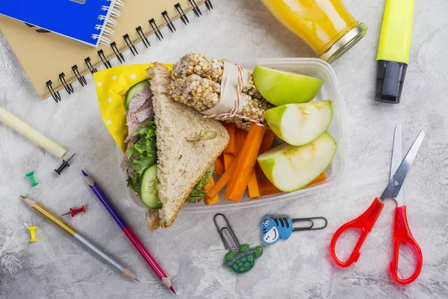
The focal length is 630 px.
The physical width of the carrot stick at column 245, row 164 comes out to 1.5 cm.
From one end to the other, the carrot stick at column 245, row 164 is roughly 6.8 cm.
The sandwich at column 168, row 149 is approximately 8.6 cm in width.
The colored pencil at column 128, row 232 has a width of 0.7 cm.
